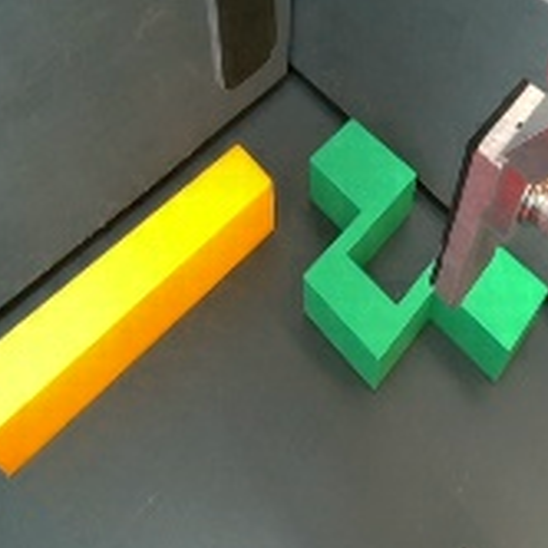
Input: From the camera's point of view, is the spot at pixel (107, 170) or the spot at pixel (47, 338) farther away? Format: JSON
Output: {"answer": "spot at pixel (107, 170)"}
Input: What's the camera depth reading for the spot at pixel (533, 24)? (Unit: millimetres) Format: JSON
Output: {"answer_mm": 288}
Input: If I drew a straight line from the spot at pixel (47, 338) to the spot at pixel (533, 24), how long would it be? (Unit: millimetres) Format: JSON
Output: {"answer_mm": 308}
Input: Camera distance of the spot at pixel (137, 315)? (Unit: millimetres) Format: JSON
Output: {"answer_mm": 308}
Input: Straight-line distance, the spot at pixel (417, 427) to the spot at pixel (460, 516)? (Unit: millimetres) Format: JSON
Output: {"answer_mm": 43}
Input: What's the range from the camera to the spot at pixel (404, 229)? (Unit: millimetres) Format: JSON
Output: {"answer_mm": 361}
